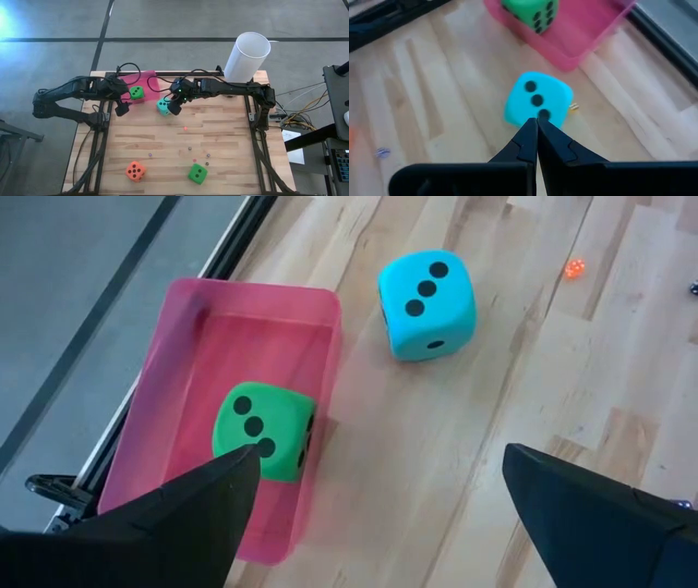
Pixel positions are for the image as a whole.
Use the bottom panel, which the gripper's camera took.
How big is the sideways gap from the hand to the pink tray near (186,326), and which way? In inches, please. 7.8 inches left
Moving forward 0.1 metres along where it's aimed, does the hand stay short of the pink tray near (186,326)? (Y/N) Y
